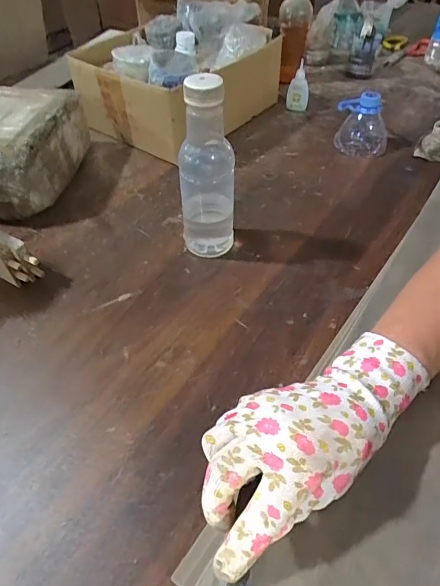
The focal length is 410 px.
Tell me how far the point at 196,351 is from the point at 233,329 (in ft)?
0.162

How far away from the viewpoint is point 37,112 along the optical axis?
579 millimetres

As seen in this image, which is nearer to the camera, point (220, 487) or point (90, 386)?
point (220, 487)

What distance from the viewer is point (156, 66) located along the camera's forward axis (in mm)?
581

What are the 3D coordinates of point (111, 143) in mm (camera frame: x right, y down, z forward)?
(-191, -266, 721)

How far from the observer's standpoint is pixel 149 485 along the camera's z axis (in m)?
0.348

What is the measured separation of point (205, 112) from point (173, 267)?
19.1cm

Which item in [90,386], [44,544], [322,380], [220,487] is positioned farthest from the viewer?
[90,386]

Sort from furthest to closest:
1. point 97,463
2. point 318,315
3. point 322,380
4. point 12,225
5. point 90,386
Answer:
point 12,225
point 318,315
point 90,386
point 97,463
point 322,380

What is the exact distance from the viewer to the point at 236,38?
676mm

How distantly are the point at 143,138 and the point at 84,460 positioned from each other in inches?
19.92

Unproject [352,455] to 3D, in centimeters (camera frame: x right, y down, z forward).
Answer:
(7.7, 9.5, 23.6)

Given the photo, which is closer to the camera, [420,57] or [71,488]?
[71,488]

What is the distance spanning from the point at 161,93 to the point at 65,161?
17.1 cm

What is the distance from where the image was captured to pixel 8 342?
1.456 feet

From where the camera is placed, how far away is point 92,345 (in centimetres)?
44.2

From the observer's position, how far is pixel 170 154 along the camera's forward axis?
0.665m

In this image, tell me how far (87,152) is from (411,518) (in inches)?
25.81

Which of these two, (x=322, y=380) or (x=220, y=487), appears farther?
(x=322, y=380)

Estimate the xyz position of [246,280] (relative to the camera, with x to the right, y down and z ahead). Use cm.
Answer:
(3.3, -1.5, 50.5)

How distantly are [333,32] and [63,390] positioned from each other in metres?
0.977

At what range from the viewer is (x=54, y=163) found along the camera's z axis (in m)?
0.564

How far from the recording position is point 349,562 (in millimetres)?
246
